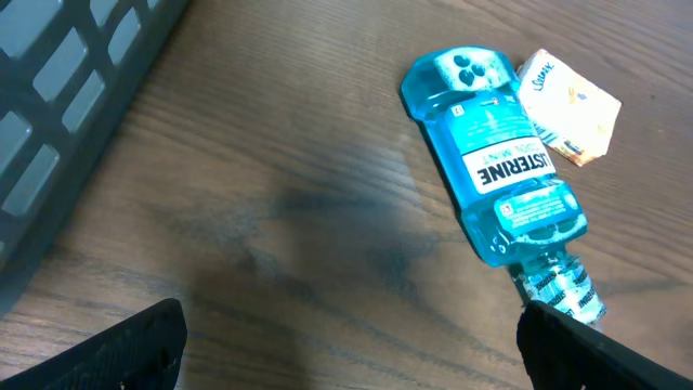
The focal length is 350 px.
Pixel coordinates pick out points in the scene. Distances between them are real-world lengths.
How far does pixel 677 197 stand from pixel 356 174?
0.824ft

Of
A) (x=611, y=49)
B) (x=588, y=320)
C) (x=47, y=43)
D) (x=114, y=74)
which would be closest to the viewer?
(x=47, y=43)

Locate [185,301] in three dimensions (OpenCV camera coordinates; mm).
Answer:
(-79, 51, 170)

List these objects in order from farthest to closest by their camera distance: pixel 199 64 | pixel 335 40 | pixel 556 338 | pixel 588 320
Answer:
pixel 335 40 → pixel 199 64 → pixel 588 320 → pixel 556 338

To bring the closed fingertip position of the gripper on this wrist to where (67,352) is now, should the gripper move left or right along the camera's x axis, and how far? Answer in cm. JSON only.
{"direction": "left", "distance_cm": 5.3}

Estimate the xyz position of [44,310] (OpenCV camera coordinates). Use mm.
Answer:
(-137, 51, 156)

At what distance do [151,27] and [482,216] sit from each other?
0.660 feet

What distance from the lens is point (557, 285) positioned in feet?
0.619

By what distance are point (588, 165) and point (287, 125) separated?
0.219m

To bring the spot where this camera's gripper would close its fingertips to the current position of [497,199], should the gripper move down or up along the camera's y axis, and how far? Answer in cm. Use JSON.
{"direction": "up", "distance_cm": 3.2}

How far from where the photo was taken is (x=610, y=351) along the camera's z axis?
0.211 feet

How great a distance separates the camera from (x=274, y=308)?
0.583ft

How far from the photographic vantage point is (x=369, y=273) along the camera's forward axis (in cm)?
19.4

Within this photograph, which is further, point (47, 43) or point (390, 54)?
point (390, 54)

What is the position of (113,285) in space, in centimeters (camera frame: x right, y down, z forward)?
(-11.2, 4.3, 16.6)

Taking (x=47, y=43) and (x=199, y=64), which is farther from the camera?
(x=199, y=64)

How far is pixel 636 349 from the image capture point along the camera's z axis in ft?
0.701

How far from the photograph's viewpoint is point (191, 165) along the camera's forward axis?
0.193m

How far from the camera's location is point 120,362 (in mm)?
75

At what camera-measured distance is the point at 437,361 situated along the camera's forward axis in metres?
0.186

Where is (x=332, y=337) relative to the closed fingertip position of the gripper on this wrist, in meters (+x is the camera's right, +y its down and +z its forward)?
(-0.007, 0.039, 0.084)

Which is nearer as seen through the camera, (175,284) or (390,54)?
(175,284)

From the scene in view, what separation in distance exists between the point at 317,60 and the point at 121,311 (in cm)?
18.4

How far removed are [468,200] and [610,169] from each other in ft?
0.470

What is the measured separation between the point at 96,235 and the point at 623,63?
0.414m

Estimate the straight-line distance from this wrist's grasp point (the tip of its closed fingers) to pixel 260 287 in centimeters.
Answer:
9.6

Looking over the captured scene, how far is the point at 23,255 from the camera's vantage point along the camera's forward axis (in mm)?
147
